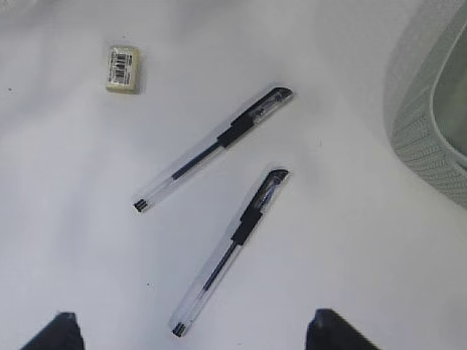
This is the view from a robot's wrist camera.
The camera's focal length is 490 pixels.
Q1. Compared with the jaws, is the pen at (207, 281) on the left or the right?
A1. Right.

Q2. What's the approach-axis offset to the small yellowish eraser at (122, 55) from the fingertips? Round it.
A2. ~0.30 m.

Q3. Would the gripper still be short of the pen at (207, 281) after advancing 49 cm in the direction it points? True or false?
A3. False.

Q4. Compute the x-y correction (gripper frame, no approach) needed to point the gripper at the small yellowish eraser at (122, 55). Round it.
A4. 0.05 m left / 0.03 m up.

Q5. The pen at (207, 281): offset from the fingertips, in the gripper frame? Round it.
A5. 0.02 m right / 0.12 m down / 0.22 m forward.

